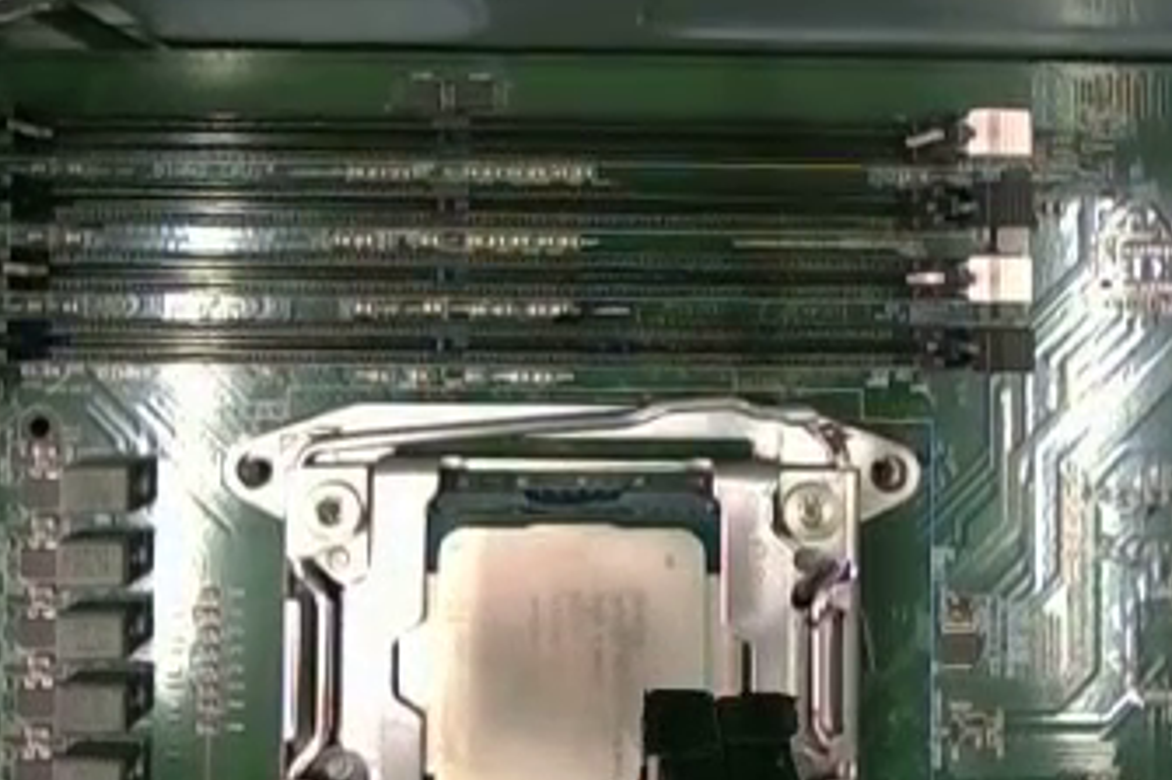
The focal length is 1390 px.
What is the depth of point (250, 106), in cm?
20.7
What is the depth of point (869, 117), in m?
0.209
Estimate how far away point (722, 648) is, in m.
0.199
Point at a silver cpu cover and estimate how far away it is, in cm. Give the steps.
Position in the image: (509, 571)
Edges: (289, 647), (856, 641)
Span in pixels = sqrt((856 - 289)**2 + (647 - 641)**2) = 567 px
Actual span ~ 8.2 cm
Distance = focal length * actual span / span in pixels = 1390 * 8.2 / 567 = 20.1 cm
